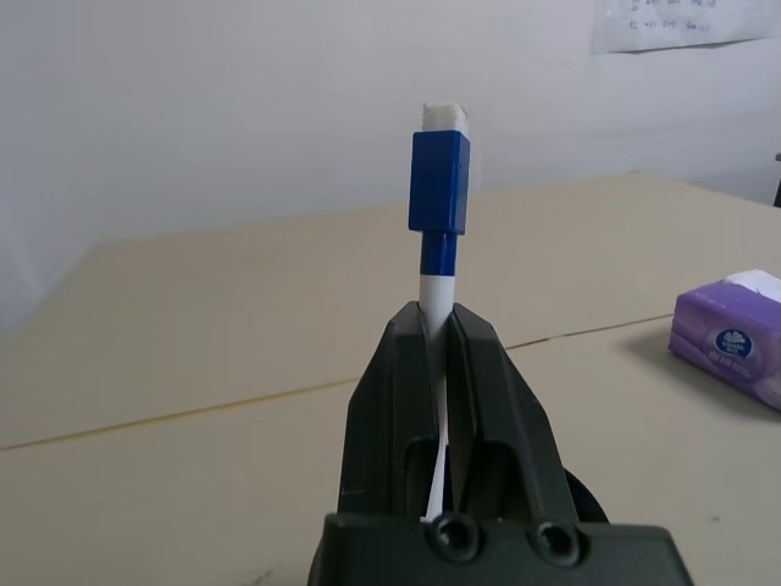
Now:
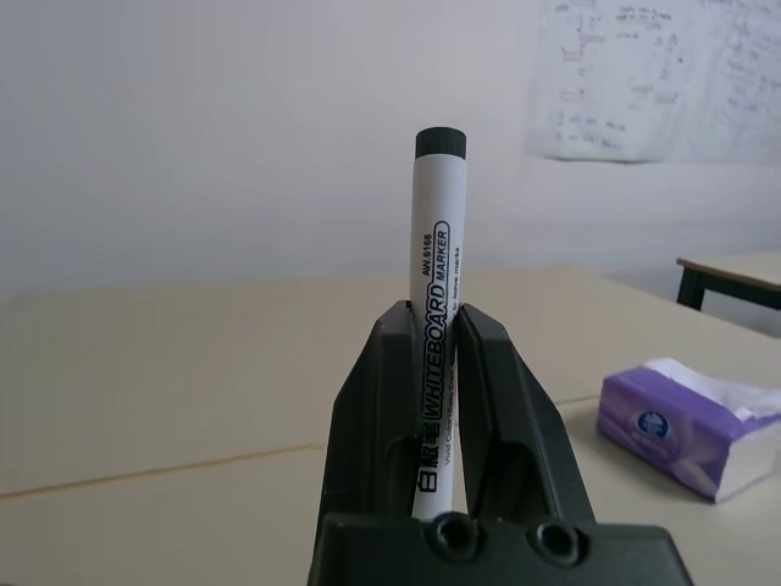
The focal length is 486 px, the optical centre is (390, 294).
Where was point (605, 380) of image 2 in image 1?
[679, 298]
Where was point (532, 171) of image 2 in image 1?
[601, 70]
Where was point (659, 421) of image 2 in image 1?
[741, 340]
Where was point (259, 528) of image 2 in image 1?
[327, 455]
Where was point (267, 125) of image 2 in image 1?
[309, 53]
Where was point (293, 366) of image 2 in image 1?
[353, 301]
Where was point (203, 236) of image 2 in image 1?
[259, 177]
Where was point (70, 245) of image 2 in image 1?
[138, 199]
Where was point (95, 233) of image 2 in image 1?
[159, 185]
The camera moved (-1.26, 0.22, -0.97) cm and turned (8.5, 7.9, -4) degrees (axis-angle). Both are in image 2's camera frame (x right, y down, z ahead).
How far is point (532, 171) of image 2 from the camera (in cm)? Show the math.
Match in image 1: (601, 70)
Lens distortion: small
Corrected for the turn = (601, 70) rotated by (-8.5, -7.9, 4) degrees = (528, 172)
Parallax in x = 528 - 532 = -4 px, too small to triangulate
Depth by eye ~ 130.8 cm
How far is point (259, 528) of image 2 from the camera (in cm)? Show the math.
Match in image 1: (327, 455)
Lens distortion: small
Corrected for the turn = (327, 455) rotated by (-8.5, -7.9, 4) degrees = (236, 539)
Parallax in x = 236 - 259 = -23 px
Pixels from centre = 236 - 390 = -154 px
Depth = (focal length * move right - pixels from centre * move ahead) / parallax = (486 * (-1.26) - (-154) * (-0.97)) / (-23) = (-612.36 - 149.38) / (-23) = -761.74 / (-23) = 33.1 cm
